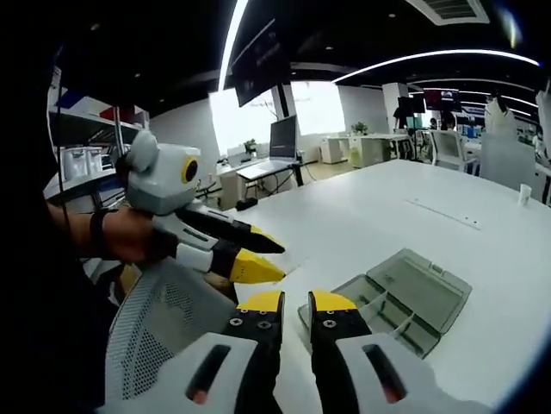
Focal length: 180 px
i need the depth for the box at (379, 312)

The depth is 21.8 cm.

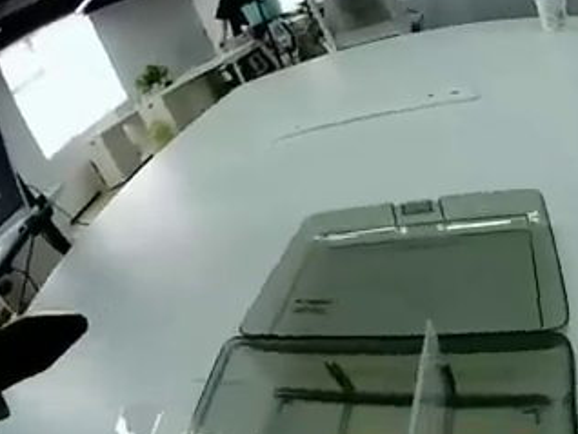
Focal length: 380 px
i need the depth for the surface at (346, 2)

The depth is 194.1 cm.

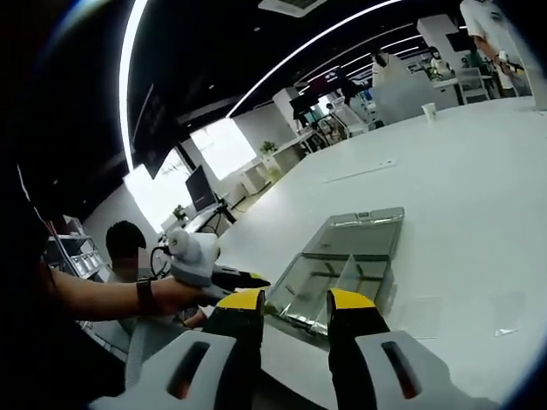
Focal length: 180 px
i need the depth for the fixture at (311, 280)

The depth is 29.5 cm.

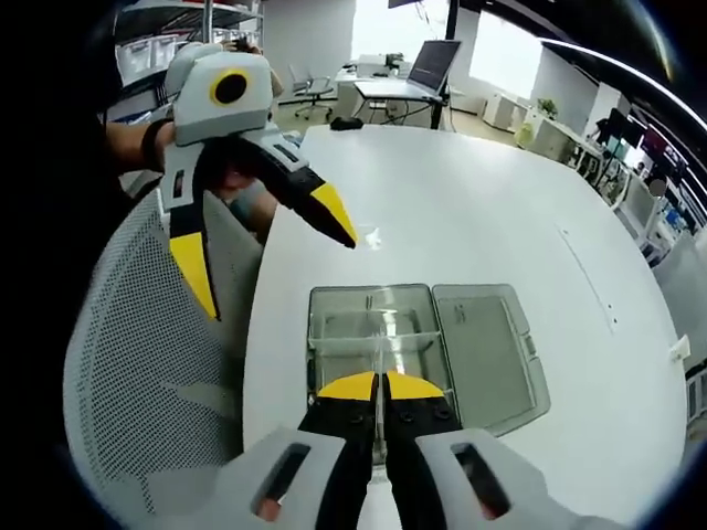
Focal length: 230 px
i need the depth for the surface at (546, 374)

The depth is 21.1 cm.

